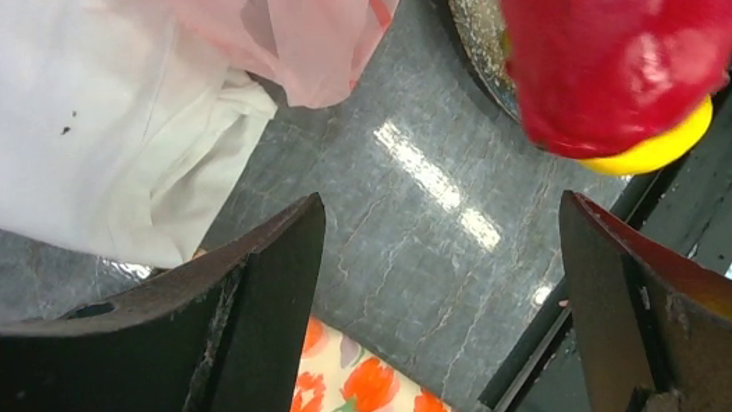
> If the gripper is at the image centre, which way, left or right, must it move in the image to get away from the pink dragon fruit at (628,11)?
left
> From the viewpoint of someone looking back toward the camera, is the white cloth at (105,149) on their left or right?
right
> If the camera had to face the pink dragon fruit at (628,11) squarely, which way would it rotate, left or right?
right
